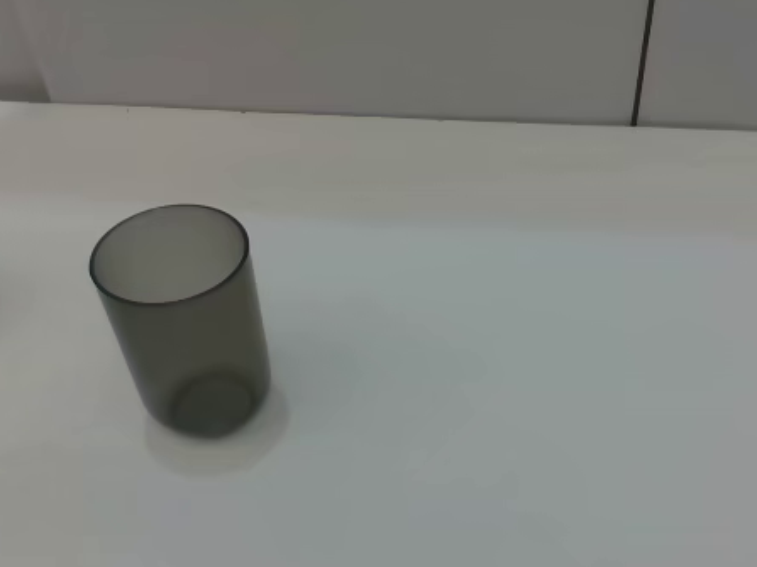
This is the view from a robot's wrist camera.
Input: For my lab report, what is the width of the grey cup at pixel <183, 317>? A rough figure will do.
Output: To grasp the grey cup at pixel <183, 317>, the gripper must open about 0.06 m.
